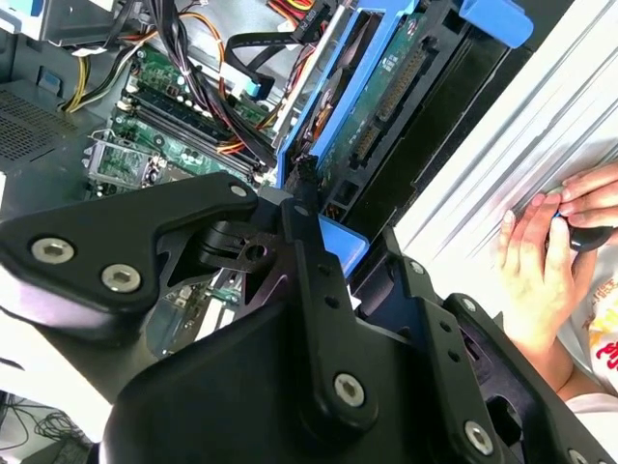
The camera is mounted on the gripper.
Depth to the surface at [56, 48], please. Measure in inches.
Answer:
About 14.6 in
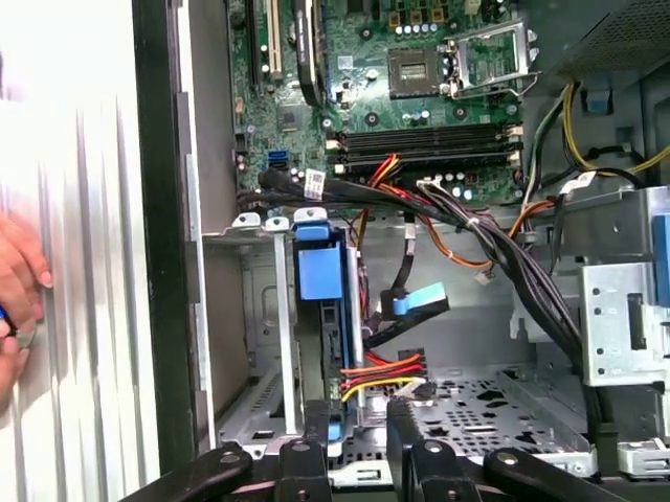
Depth to the surface at [36, 352], please. Measure in inches.
Answer:
About 15.4 in
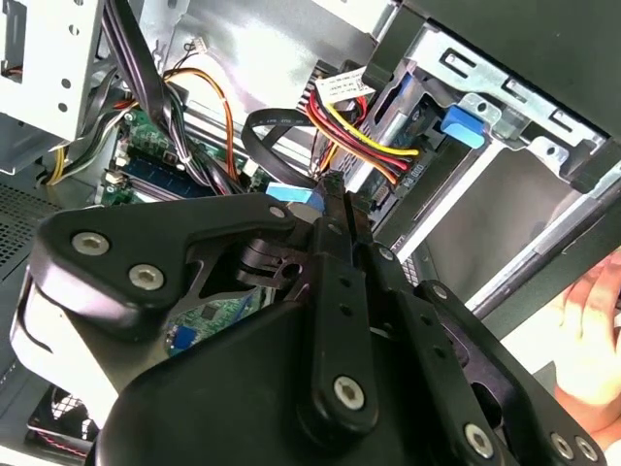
Depth to the surface at [515, 202], please. Measure in inches.
Answer:
About 8.5 in
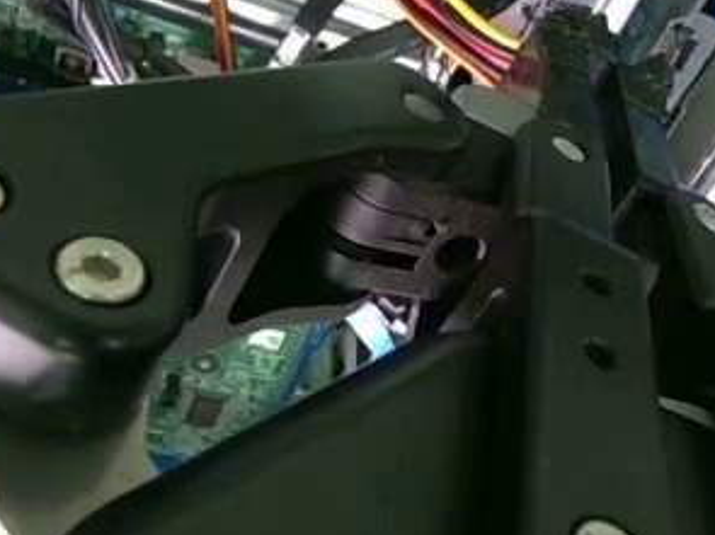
Depth to the surface at [233, 85], please. Measure in inches.
Answer:
About 3.9 in
